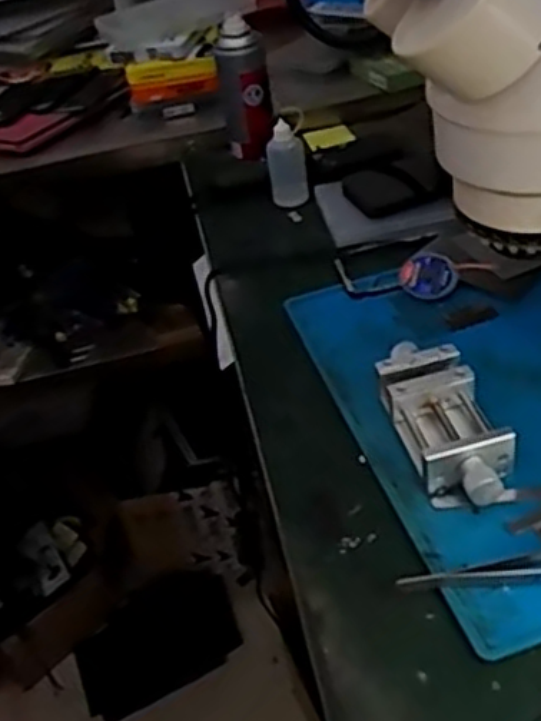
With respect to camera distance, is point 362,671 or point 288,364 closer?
point 362,671

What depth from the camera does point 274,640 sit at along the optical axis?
1.315 metres

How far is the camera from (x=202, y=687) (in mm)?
1290

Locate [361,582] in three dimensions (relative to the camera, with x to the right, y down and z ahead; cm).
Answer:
(5.0, 12.0, 48.1)

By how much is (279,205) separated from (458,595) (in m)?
0.467

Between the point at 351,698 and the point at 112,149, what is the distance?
2.170 ft

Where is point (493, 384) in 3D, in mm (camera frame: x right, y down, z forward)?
(152, 16, 588)

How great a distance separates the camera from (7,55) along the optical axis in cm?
110.7

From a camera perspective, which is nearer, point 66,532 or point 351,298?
point 351,298

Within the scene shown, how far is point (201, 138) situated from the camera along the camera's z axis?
36.31 inches

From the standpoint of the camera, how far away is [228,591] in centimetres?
140.5

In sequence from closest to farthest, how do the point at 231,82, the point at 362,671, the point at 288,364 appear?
the point at 362,671 → the point at 288,364 → the point at 231,82

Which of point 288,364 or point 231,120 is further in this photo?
point 231,120

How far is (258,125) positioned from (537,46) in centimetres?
54.1

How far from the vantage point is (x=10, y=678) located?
4.309 feet

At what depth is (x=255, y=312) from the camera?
70.2 centimetres

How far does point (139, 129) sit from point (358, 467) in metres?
0.574

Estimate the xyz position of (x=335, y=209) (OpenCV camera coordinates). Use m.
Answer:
(0.060, -0.139, 0.788)

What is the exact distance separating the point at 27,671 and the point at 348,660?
1003mm

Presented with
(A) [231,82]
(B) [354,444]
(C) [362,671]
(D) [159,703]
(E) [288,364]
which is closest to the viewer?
(C) [362,671]

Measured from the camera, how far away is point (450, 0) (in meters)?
0.364

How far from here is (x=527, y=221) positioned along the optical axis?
441 mm

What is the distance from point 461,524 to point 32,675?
100.3cm
